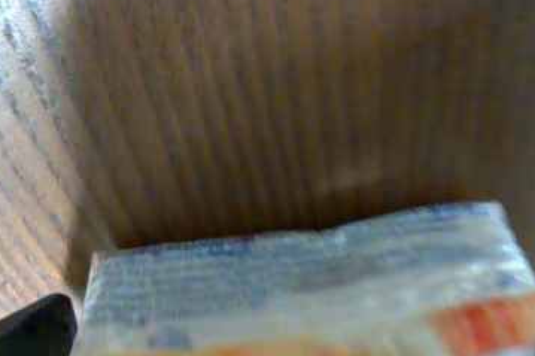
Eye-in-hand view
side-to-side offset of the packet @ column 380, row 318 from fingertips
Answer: 12 mm right.
